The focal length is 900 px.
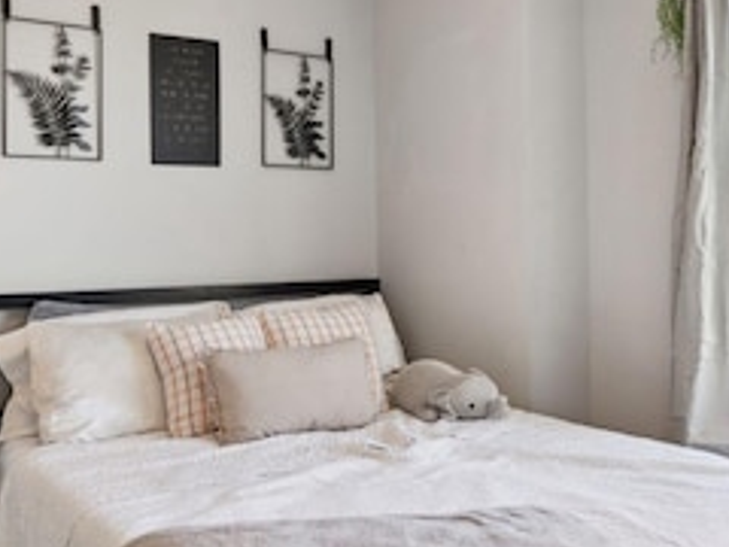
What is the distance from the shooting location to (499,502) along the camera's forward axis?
2.10 m

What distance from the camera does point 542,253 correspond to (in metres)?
3.42

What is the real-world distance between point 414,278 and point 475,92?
87 cm

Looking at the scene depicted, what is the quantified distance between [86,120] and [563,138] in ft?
6.01

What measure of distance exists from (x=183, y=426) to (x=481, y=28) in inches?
74.5

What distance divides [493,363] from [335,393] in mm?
883

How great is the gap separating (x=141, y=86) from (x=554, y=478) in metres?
2.25

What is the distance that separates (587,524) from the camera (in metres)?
1.88

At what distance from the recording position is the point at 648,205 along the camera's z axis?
327 centimetres

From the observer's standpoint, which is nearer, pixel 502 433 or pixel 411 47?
pixel 502 433

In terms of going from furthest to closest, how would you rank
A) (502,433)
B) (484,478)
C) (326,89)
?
(326,89), (502,433), (484,478)

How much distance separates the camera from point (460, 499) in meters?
2.14

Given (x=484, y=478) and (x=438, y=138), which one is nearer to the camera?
(x=484, y=478)

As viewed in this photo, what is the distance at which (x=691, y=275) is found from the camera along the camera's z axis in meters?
2.92

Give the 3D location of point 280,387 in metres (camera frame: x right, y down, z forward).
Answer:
(-0.25, 0.35, 2.84)

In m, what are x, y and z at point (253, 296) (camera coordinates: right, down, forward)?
(-0.45, 0.09, 3.79)

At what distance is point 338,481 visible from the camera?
232 cm

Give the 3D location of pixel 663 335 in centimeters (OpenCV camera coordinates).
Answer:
(109, 22, 322)

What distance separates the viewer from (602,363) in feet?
11.4

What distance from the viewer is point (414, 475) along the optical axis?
7.71 feet

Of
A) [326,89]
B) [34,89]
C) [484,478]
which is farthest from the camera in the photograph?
[326,89]

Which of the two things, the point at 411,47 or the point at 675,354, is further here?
the point at 411,47

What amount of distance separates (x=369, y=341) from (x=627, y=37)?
1496mm
